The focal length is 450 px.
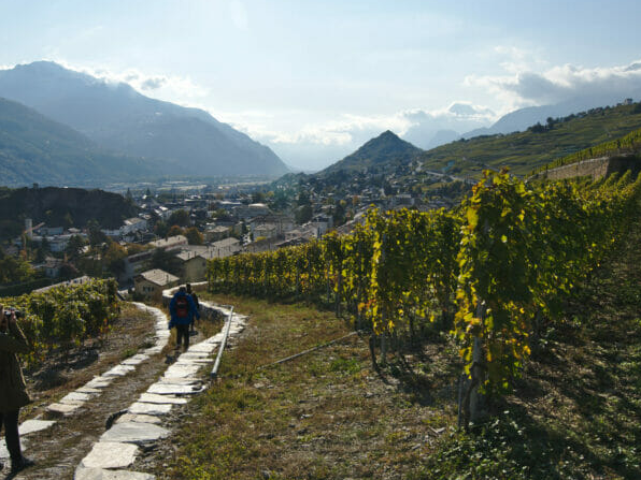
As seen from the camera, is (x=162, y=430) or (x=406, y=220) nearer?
(x=162, y=430)

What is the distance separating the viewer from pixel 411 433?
24.1 ft

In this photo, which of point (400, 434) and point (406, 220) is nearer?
point (400, 434)

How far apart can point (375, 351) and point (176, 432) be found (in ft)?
23.0

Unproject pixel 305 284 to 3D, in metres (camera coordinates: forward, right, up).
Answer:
(31.73, -1.03, -3.07)

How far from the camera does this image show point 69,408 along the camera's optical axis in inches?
368

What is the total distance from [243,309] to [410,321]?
1502cm

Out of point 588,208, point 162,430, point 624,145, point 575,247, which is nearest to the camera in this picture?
point 162,430

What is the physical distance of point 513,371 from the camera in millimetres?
7205

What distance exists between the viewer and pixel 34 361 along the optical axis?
1478cm

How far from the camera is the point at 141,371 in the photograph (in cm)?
1252

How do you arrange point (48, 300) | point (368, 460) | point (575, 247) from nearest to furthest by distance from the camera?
point (368, 460), point (575, 247), point (48, 300)

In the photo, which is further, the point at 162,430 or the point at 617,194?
the point at 617,194

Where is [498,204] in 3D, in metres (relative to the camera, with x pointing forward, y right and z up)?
(7.05, 2.78, 0.56)

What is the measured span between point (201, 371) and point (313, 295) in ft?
60.8

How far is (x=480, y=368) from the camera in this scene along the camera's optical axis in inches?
275

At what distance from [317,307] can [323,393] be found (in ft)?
50.2

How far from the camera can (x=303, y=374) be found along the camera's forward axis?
1160cm

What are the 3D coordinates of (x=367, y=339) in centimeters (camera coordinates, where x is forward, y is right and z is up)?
(1514, 155, -331)

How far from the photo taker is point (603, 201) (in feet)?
57.8

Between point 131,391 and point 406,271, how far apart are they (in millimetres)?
7426

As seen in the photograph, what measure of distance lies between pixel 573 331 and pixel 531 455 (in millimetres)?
6858

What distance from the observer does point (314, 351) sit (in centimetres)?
1393
